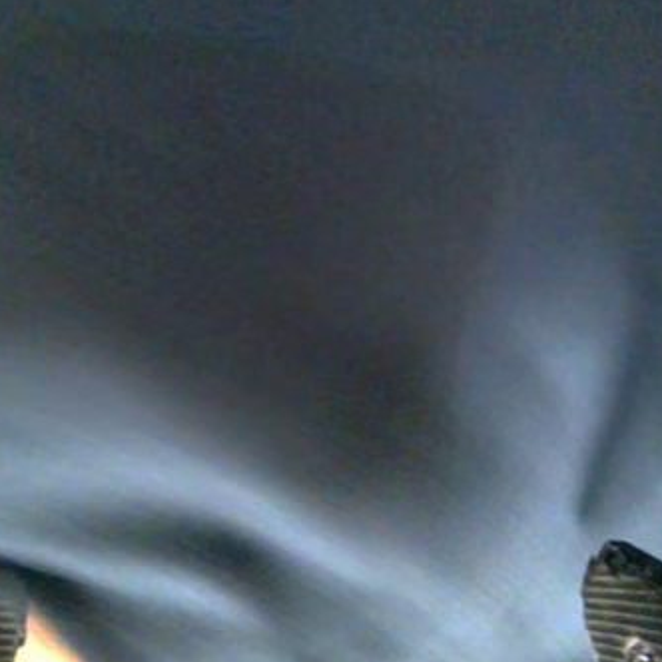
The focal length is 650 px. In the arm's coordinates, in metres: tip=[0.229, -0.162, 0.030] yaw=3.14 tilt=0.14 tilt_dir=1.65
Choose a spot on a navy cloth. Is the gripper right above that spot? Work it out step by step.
Navy cloth: pixel (308, 302)
Where the gripper would land: (299, 401)
Error right in the picture: about 0.001 m
Error up in the picture: about 0.023 m
Picture right, in the arm's axes = (cos(yaw), sin(yaw)) = (cos(3.14), sin(3.14)) = (-1.000, 0.002)
Picture up, in the arm's axes = (-sin(yaw), cos(yaw)) = (-0.002, -1.000)
Move = error right * picture right + error up * picture up = 0.001 * (-1.000, 0.002) + 0.023 * (-0.002, -1.000) = (-0.001, -0.023) m
Target = tip + move = (0.229, -0.162) + (-0.001, -0.023) = (0.228, -0.185) m
Distance to move = sqrt((-0.001)^2 + (-0.023)^2) = 0.023 m
Lined up (within 0.02 m)? 0.023 >= 0.02, so no
